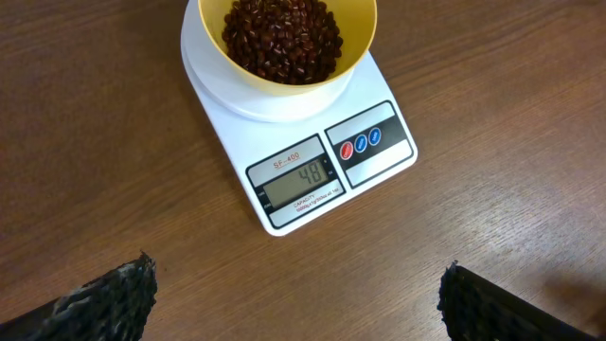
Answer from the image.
(1) Please say which is closer to the gripper's fingertips: the white scale near (318, 143) or the pale-yellow bowl near (352, 17).
Solution: The white scale
(2) Does a forward move of 3 inches take the gripper's fingertips past the display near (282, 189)? Answer yes or no.
Solution: No
(3) What lateral direction should the gripper take to approach the display?
Solution: Left
(4) Which way, up or down in the image, would the display have to slide to end up at the pale-yellow bowl near (352, 17)?
Solution: Up
